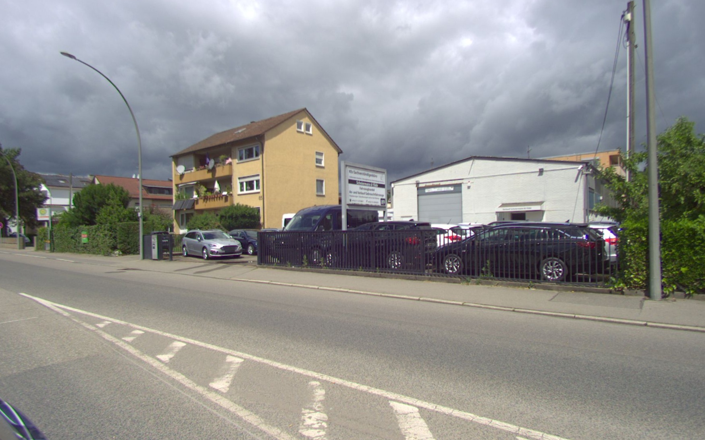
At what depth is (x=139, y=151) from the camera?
21448mm

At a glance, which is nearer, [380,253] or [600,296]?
[600,296]

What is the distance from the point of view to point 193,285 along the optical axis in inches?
466

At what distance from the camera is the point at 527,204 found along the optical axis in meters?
29.3

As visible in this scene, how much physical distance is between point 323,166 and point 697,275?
110ft

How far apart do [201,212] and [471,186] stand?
26.2 m

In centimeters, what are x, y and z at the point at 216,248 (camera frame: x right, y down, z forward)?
(-670, 136, 1960)

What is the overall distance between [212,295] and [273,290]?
60.5 inches

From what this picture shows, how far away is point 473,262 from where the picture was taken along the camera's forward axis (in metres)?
10.5

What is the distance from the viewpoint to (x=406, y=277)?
1146cm

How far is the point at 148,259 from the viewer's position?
68.6 feet

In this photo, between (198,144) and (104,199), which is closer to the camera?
(104,199)

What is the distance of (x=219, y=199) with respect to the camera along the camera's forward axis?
120 ft

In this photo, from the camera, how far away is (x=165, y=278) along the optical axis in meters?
13.7

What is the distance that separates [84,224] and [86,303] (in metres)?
23.3

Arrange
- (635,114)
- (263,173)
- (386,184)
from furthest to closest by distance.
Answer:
(263,173), (386,184), (635,114)

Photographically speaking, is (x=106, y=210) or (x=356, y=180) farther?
(x=106, y=210)

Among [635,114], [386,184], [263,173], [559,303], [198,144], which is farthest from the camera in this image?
[198,144]

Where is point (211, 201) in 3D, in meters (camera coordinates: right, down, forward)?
(-13.25, -1.64, 37.50)

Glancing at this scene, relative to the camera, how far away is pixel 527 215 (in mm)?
29164

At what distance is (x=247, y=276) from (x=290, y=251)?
1.91 metres

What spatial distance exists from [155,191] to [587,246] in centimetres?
6836

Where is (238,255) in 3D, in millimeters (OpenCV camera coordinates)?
(-5796, 1760, 20157)
